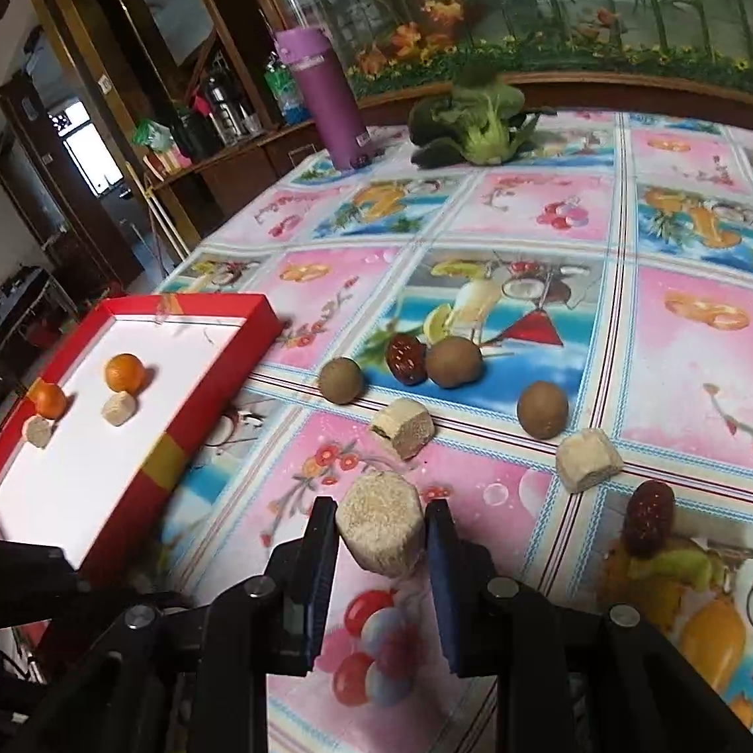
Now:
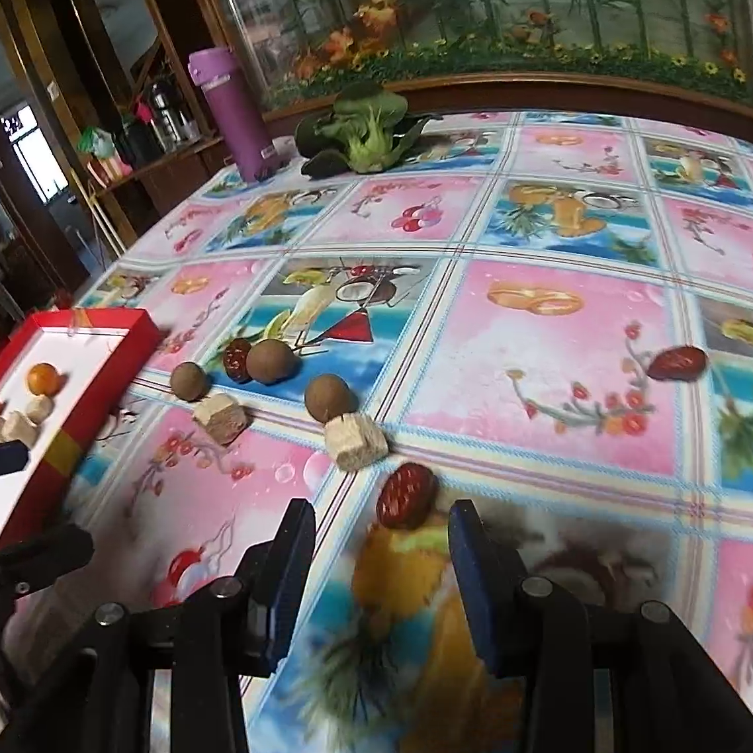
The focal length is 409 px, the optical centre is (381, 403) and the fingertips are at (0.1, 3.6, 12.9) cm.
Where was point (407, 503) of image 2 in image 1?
[655, 527]
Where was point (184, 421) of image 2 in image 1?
[337, 428]
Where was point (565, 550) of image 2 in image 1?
out of view
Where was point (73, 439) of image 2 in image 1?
[178, 444]
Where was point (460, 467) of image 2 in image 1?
[684, 485]
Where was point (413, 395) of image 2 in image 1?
[623, 407]
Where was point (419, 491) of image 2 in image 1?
[665, 513]
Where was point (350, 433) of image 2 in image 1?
[596, 451]
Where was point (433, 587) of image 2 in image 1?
[674, 613]
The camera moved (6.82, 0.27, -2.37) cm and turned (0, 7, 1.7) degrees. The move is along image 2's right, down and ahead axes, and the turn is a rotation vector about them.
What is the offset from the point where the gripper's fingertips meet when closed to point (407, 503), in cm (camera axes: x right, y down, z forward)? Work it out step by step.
Match in image 1: (655, 527)
Lens distortion: too large to triangulate
Depth by eye: about 13.9 cm
Right of the camera = (x - centre x) * depth / focal length = (407 - 381) * 13.9 / 409 = 0.9 cm
Down from the camera = (y - centre y) * depth / focal length = (503 - 403) * 13.9 / 409 = 3.4 cm
Offset = (right, down, depth) - fingertips = (0.9, 3.4, 13.9) - (0.1, 3.6, 12.9) = (0.8, -0.2, 1.0) cm
Between the fingers? maybe
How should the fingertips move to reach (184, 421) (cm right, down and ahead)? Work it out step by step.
Match in image 1: (337, 428)
Lens distortion: too large to triangulate
Depth by eye: about 21.4 cm
Right of the camera: about -11.2 cm
Down from the camera: about 1.0 cm
Offset = (right, down, depth) - fingertips = (-11.2, 1.0, 21.4) - (0.1, 3.6, 12.9) = (-11.3, -2.6, 8.5) cm
Between the fingers? no
